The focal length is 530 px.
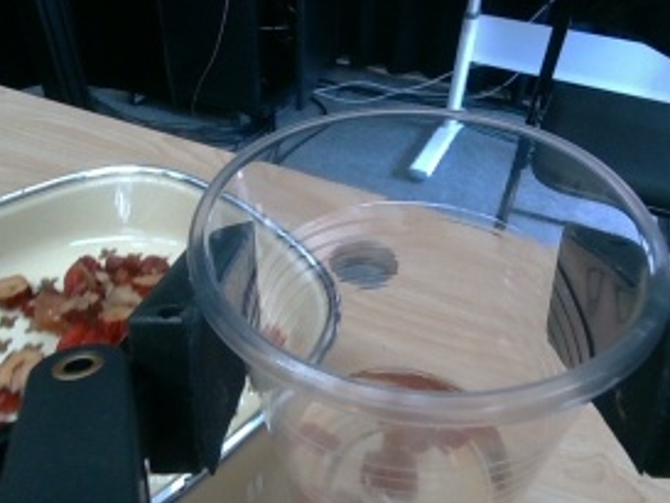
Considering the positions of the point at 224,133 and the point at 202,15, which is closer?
the point at 202,15

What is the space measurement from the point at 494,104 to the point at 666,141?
1069mm

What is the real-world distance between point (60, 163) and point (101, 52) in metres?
1.267

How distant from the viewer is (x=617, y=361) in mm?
65

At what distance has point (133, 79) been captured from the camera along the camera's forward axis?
5.156ft

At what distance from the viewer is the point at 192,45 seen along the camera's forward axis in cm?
145.9

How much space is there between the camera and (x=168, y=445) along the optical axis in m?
0.076

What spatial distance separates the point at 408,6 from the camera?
6.332 feet

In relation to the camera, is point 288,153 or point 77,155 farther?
point 77,155

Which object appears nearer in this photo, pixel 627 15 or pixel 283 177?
pixel 283 177

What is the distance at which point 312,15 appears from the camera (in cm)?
156.3

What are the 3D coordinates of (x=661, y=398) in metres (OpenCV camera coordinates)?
(0.044, 0.020, 0.071)

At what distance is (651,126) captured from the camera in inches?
37.17

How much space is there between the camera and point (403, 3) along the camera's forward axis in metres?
1.927

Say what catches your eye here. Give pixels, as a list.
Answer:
- clear plastic cup (435,352)

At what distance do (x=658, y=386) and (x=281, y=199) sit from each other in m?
0.076

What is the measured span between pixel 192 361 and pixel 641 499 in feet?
0.896

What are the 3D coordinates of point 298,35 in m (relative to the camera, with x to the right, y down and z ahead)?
(-0.104, -0.614, 1.502)
